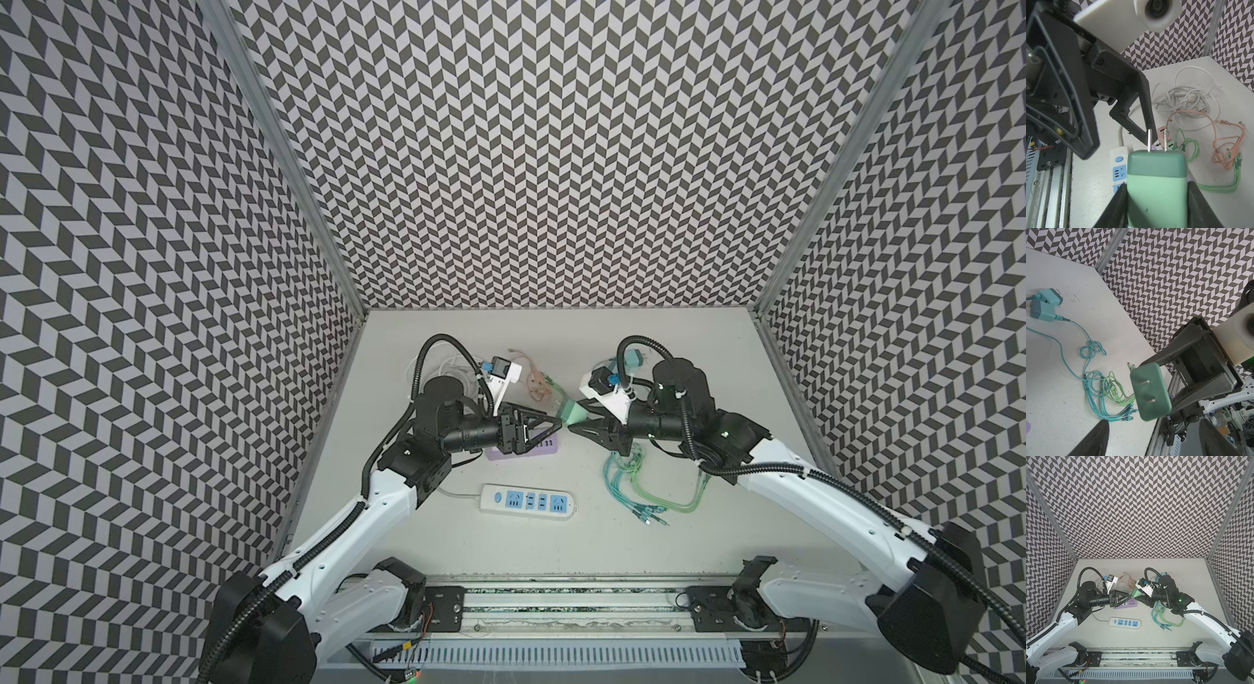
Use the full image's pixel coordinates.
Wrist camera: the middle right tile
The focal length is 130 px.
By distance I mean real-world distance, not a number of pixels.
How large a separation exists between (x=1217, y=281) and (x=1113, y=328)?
516 millimetres

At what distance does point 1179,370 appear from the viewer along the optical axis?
0.179 m

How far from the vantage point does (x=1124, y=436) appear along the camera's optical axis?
0.338 meters

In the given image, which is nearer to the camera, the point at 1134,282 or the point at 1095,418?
the point at 1095,418

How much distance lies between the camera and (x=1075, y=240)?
59.6cm

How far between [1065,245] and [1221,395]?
72.5 centimetres

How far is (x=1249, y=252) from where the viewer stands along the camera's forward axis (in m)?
0.515

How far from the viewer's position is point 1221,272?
0.570m

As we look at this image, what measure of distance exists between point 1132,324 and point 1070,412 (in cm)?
49.9

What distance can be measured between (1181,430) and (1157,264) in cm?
72.3

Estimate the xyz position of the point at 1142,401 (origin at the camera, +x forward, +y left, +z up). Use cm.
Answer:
(9.8, -0.3, -4.5)

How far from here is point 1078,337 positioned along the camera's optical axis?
1.380 ft

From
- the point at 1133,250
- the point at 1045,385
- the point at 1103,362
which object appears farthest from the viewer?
the point at 1133,250

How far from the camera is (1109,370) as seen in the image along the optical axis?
43.3 cm

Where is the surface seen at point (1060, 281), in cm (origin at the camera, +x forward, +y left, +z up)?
(50.6, 27.8, 19.9)

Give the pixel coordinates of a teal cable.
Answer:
(1085, 384)

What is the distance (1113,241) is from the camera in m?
0.716

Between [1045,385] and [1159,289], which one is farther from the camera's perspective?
[1159,289]
